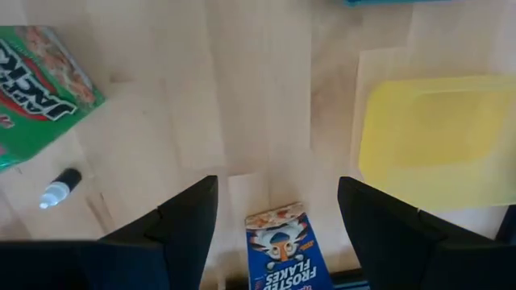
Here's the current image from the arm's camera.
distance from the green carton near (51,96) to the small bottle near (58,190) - 11.2 centimetres.
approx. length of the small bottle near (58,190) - 4.8 centimetres.
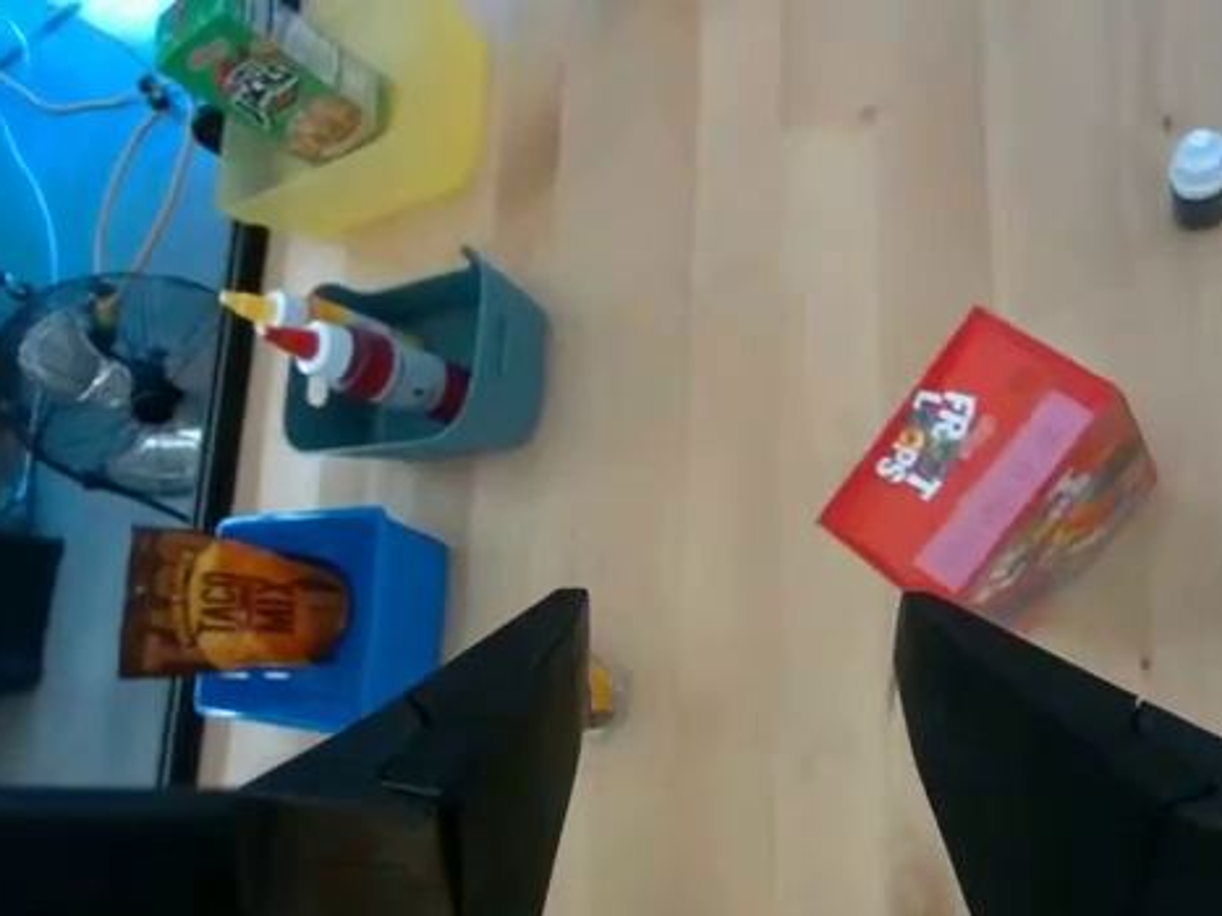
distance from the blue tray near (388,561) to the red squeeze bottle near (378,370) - 9.7 centimetres.
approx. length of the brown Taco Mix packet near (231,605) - 11.8 centimetres.
